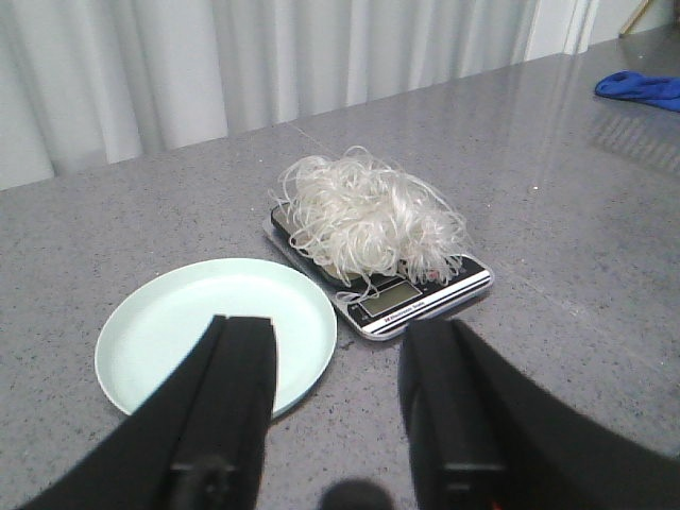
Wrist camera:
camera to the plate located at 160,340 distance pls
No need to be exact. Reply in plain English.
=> The plate located at 160,340 has a depth from the camera of 17 inches.
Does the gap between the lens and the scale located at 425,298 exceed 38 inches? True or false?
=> false
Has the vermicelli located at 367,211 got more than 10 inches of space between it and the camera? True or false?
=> true
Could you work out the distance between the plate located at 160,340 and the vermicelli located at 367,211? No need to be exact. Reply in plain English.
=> The segment joining the plate located at 160,340 and the vermicelli located at 367,211 has a length of 8 inches.
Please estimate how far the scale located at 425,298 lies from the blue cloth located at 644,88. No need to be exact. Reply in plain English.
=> In the real scene, the scale located at 425,298 and the blue cloth located at 644,88 are separated by 27 inches, point to point.
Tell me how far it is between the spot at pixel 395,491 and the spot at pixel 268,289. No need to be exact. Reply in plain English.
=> The distance from the spot at pixel 395,491 to the spot at pixel 268,289 is 8 inches.
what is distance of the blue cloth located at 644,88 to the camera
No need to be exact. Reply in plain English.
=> The camera sees the blue cloth located at 644,88 at a depth of 35 inches.
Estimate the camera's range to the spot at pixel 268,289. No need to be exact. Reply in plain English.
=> The spot at pixel 268,289 has a depth from the camera of 18 inches.
